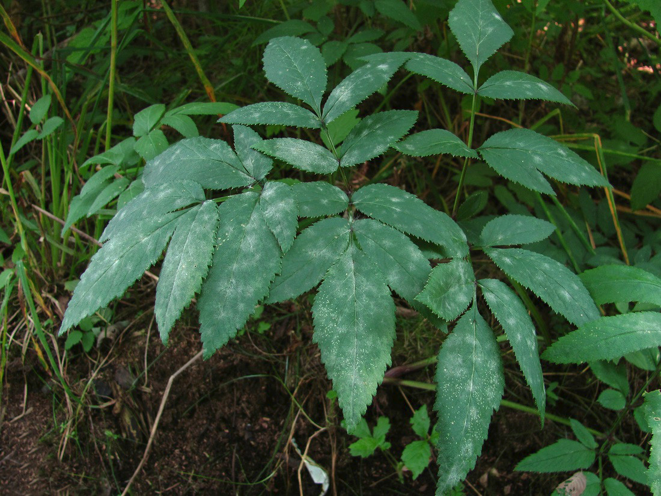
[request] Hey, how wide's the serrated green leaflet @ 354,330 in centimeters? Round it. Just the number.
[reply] 4
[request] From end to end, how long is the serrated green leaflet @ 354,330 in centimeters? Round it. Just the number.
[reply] 9
